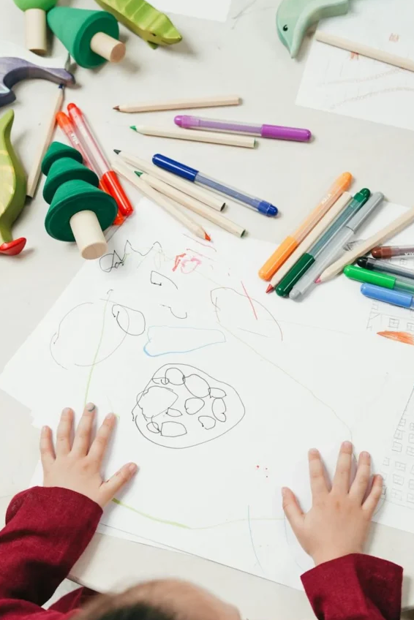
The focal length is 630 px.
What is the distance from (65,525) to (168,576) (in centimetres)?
10

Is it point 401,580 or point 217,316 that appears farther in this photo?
point 217,316

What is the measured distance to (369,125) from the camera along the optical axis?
0.75 meters

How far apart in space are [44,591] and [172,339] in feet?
0.85

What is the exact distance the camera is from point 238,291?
0.67 meters

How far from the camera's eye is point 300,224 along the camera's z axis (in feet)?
2.30

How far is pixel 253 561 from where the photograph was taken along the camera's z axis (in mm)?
543

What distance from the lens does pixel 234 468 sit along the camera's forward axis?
0.58 m

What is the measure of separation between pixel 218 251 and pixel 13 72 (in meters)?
0.36

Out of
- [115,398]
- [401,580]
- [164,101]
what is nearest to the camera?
[401,580]

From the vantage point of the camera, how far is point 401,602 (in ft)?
1.73

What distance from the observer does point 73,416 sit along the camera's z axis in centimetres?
62

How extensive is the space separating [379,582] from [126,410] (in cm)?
27

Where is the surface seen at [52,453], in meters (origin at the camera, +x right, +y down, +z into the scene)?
(-0.15, 0.14, 0.60)

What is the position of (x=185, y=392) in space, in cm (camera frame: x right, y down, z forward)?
(-2, 8, 62)

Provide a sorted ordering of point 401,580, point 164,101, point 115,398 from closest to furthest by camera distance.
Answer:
point 401,580 → point 115,398 → point 164,101

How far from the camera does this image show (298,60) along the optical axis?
2.58 ft

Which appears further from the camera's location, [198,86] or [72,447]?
[198,86]

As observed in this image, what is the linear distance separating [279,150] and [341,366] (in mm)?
278

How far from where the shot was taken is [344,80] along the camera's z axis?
770mm

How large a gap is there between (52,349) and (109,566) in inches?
8.7

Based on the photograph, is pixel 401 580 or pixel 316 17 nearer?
pixel 401 580

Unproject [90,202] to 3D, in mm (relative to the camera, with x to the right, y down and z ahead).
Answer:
(-124, -114, 663)
